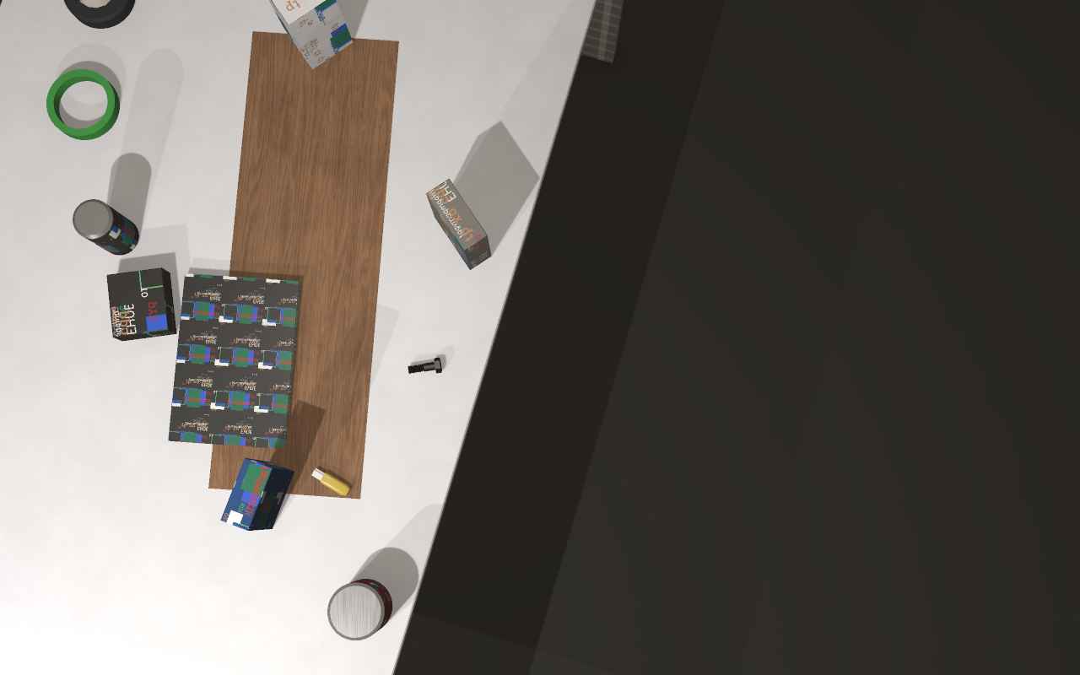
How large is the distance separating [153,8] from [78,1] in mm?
103

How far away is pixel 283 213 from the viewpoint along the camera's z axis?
204.2 cm

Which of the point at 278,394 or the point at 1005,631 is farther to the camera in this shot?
the point at 1005,631

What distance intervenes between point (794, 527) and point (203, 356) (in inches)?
54.49

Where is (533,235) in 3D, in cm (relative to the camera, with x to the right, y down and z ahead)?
(-1.3, -21.0, 298.6)

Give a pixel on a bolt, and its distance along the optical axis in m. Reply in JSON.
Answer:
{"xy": [427, 366], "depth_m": 2.002}

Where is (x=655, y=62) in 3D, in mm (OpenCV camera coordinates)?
(241, -574, 3029)

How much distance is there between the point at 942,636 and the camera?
289.0 cm

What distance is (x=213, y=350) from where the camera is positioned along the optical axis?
2.003 meters

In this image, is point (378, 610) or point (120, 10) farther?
point (120, 10)

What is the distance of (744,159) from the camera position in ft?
9.856

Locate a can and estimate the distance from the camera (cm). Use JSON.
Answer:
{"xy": [359, 609], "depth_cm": 187.0}

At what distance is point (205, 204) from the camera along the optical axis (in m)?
2.044

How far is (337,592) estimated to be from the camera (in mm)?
1873

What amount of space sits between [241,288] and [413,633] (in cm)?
111.1

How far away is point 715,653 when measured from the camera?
288.7 centimetres

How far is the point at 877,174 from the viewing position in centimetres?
300.0

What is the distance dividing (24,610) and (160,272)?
0.496 metres

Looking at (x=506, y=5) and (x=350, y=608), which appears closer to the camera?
(x=350, y=608)
